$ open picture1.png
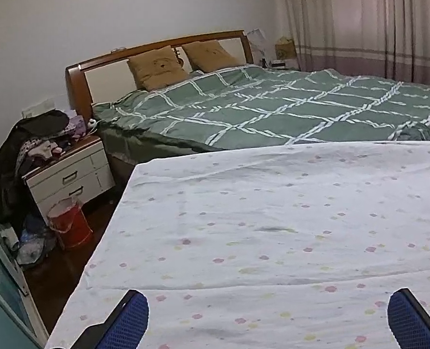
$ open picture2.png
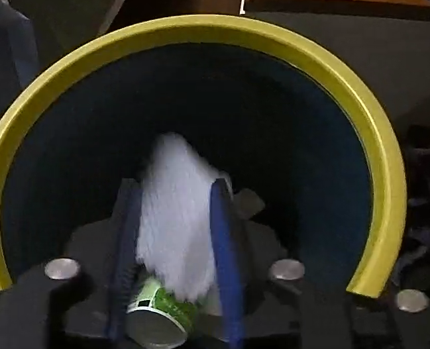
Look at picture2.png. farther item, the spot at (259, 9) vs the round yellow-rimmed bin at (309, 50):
spot at (259, 9)
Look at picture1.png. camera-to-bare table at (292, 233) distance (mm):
335
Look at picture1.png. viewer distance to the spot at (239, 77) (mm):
2447
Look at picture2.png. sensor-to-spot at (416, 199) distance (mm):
610
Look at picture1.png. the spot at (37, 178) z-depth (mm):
1617
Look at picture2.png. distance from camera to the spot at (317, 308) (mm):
74
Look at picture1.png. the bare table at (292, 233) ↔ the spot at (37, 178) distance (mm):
1760
